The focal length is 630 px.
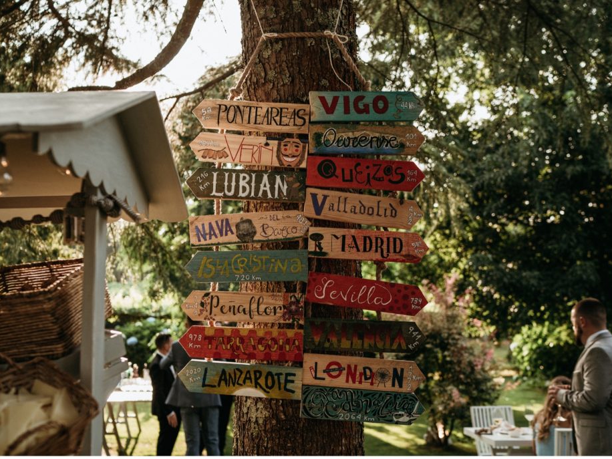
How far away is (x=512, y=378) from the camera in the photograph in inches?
529

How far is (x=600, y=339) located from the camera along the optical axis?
372cm

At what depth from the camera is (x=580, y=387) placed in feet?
12.4

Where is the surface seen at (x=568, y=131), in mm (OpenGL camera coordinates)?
(3990, 1485, -9688)

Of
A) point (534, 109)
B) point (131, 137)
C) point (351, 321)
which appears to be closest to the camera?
point (131, 137)

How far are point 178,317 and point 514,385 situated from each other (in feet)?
19.8

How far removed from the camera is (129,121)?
2.07 metres

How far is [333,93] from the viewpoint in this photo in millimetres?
2767

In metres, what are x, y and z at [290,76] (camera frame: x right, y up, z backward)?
(-0.07, 0.70, -2.91)

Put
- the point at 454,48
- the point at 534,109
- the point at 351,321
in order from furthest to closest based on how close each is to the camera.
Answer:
the point at 534,109, the point at 454,48, the point at 351,321

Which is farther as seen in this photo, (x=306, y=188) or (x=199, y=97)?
(x=199, y=97)

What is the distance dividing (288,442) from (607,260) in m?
9.11

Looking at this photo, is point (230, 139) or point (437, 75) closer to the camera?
point (230, 139)

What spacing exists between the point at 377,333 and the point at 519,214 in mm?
9026

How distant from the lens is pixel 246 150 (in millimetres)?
2784

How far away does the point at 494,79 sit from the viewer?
7679mm

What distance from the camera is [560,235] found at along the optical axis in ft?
33.5

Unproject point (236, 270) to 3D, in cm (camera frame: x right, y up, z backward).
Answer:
(-30, -18, -269)

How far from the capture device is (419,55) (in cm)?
522

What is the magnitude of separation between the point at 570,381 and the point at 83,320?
398 centimetres

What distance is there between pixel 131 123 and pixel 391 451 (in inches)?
270

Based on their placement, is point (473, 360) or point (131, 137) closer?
point (131, 137)

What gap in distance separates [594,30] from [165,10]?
3038 mm
